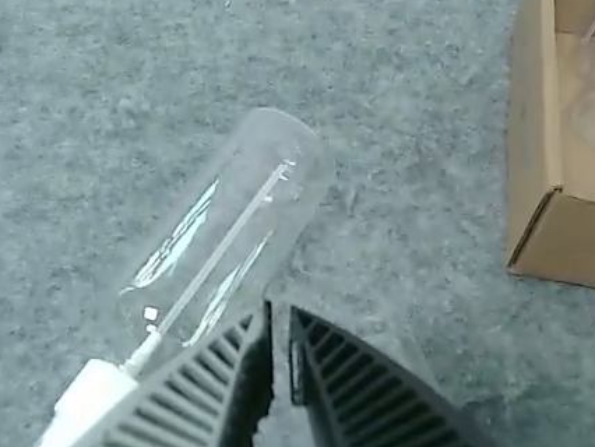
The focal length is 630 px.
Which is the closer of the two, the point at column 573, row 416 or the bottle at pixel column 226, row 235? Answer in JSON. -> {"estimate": "point at column 573, row 416"}
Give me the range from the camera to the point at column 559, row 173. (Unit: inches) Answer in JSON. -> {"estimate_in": 7.8}
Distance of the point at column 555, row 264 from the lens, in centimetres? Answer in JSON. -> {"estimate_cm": 22.6}
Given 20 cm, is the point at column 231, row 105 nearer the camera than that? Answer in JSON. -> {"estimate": false}
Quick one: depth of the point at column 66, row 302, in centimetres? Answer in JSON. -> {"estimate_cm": 23.7}
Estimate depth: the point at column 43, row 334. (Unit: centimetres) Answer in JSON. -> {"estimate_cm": 23.1}
